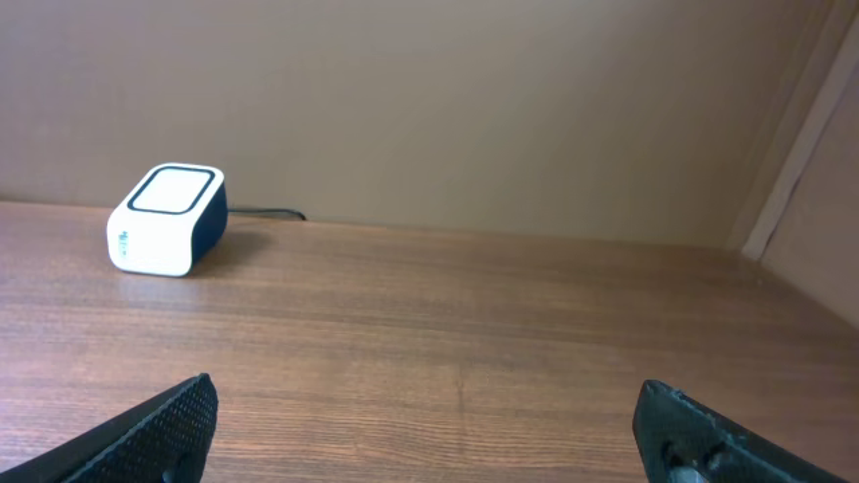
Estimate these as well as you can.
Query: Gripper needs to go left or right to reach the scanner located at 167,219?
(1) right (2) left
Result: (2) left
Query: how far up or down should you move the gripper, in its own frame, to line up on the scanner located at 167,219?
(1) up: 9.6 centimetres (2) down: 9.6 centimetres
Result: (2) down: 9.6 centimetres
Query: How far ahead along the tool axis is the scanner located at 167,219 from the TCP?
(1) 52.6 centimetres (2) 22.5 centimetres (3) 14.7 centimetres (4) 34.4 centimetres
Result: (4) 34.4 centimetres
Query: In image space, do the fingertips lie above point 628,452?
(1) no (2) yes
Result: (2) yes
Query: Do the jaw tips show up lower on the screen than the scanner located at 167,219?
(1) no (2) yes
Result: (2) yes
